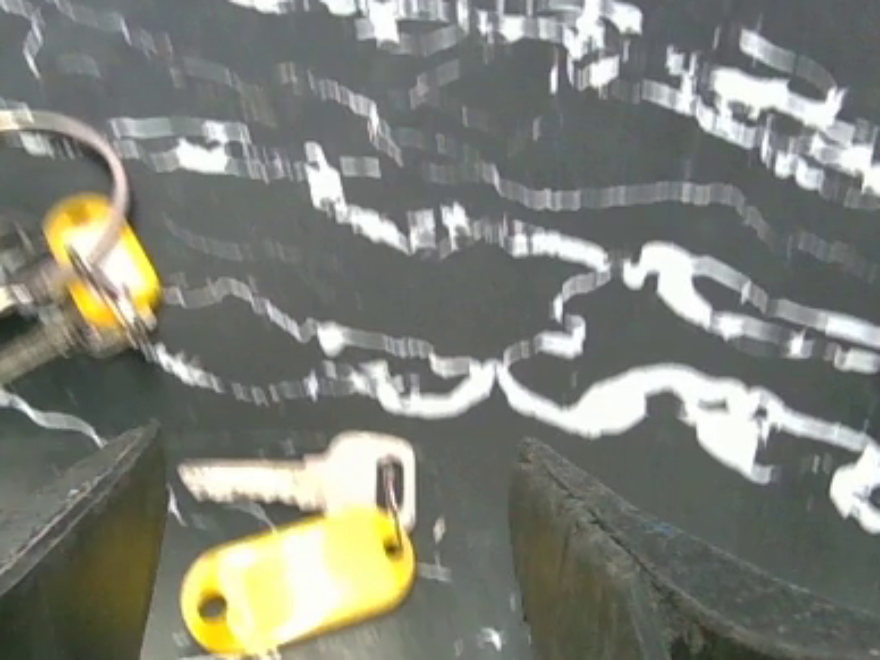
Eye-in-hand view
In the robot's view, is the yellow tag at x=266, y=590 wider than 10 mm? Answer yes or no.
yes
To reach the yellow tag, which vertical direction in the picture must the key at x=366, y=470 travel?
down
